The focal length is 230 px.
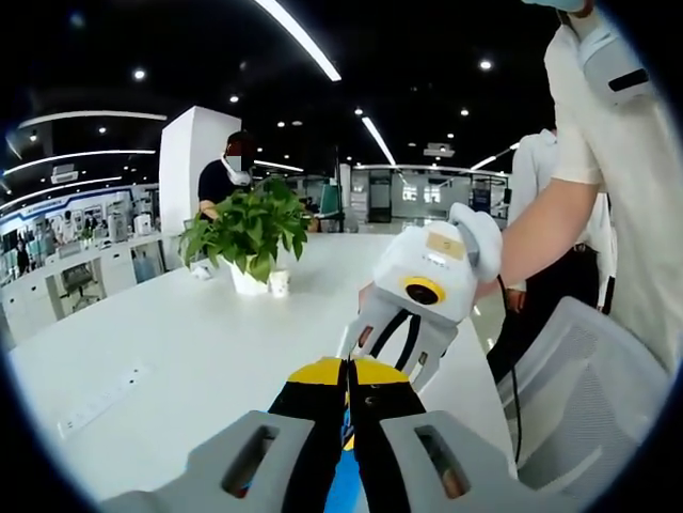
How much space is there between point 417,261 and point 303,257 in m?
0.949

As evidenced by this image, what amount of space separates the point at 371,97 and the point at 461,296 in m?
3.769

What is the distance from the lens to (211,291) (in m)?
0.645

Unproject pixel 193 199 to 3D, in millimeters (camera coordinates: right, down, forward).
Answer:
(-1932, -755, 2339)

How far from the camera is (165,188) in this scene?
2.353 metres

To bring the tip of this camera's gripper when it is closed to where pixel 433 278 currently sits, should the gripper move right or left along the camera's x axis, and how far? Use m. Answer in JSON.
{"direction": "right", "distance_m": 0.053}

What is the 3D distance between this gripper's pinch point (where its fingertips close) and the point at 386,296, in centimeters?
7.8

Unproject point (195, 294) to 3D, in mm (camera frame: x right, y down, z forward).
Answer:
(-484, 116, 610)

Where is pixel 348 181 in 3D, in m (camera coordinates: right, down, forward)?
(0.072, -1.734, 4.863)

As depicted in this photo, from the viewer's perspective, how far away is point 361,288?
68.4 cm

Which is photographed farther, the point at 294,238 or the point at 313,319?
the point at 294,238

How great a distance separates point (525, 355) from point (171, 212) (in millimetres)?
3550

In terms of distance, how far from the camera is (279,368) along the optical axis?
335mm

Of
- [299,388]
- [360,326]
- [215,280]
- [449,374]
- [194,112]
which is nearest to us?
[299,388]

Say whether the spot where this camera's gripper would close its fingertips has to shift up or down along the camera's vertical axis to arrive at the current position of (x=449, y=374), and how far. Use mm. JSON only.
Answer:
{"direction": "down", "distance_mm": 130}

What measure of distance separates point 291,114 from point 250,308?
3934 millimetres

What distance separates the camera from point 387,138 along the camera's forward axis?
4.435 m

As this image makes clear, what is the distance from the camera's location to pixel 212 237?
20.09 inches

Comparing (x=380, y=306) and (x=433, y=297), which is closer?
(x=433, y=297)

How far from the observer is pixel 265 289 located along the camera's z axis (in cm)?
63.9

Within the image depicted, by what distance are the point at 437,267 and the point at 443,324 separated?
0.060 meters

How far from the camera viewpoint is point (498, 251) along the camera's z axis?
0.140 m

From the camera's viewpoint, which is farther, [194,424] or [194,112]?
[194,112]

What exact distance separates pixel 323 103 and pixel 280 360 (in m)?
3.814

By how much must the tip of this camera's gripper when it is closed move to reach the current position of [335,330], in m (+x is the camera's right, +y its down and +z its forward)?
(-0.024, 0.092, 0.340)

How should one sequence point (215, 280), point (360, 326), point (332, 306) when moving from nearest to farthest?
1. point (360, 326)
2. point (332, 306)
3. point (215, 280)

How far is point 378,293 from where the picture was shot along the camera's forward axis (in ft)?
0.605
